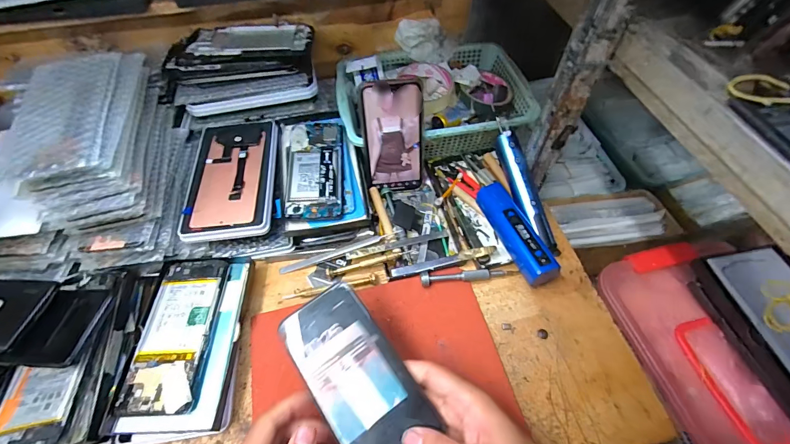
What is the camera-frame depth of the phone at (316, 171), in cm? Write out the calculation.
Edges: (312, 123), (313, 219)
Real size across the line of sight ≈ 12.8 cm
Size in the image = √((313 − 312)² + (219 − 123)²) = 96 px
Focal length ≈ 350 px
Depth = focal length × real size / size in the image = 350 × 12.8 / 96 = 46.7 cm
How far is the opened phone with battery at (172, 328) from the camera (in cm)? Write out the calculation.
Edges: (199, 261), (151, 415)
Real size across the line of sight ≈ 17.2 cm
Size in the image = √((199 − 151)² + (415 − 261)²) = 161 px
Depth = focal length × real size / size in the image = 350 × 17.2 / 161 = 37.4 cm
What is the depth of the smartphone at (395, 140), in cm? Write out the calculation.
Edges: (390, 79), (398, 190)
Real size across the line of sight ≈ 14.3 cm
Size in the image = √((398 − 390)² + (190 − 79)²) = 111 px
Depth = focal length × real size / size in the image = 350 × 14.3 / 111 = 45.1 cm
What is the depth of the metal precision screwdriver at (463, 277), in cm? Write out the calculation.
Edges: (420, 280), (519, 272)
Real size across the line of sight ≈ 11.8 cm
Size in the image = √((519 − 420)² + (280 − 272)²) = 99 px
Depth = focal length × real size / size in the image = 350 × 11.8 / 99 = 41.7 cm
